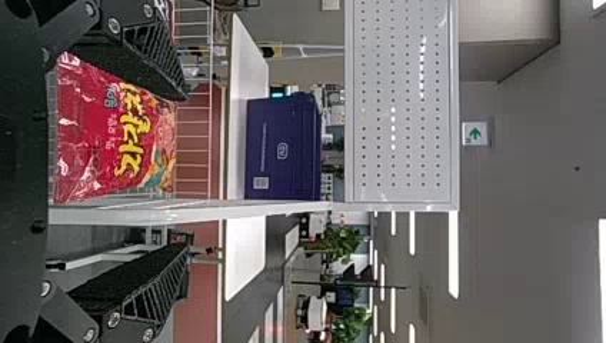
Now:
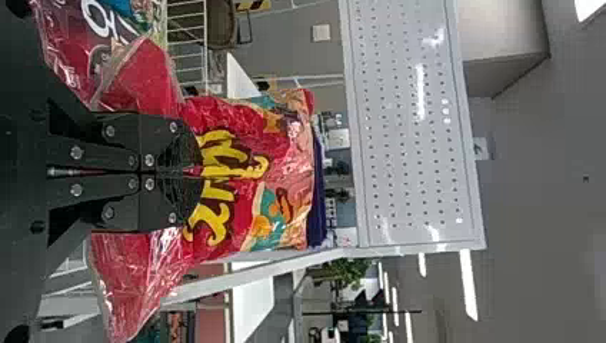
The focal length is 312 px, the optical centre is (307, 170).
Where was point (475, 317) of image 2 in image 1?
[455, 296]
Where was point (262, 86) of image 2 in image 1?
[266, 52]
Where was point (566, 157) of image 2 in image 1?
[561, 147]
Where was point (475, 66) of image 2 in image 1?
[484, 48]
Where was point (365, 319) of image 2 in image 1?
[352, 292]
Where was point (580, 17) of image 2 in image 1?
[595, 5]
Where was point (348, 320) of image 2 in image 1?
[335, 292]
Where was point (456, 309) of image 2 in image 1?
[439, 288]
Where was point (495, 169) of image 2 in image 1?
[492, 156]
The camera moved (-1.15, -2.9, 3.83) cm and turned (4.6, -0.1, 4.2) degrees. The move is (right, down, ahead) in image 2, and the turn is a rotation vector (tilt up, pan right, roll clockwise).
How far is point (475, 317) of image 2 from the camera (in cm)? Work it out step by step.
Same point in image 1: (455, 296)
Lens distortion: small
Corrected for the turn = (455, 296) rotated by (-4.6, 0.1, -4.2) degrees = (471, 314)
Shift in x = 471 - 475 = -4 px, too small to triangulate
Depth ≈ 364.5 cm
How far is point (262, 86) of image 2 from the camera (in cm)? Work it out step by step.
Same point in image 1: (266, 52)
Lens distortion: small
Corrected for the turn = (266, 52) rotated by (-4.6, 0.1, -4.2) degrees = (260, 83)
Shift in y = 83 - 86 = -3 px, too small to triangulate
Depth ≈ 219.1 cm
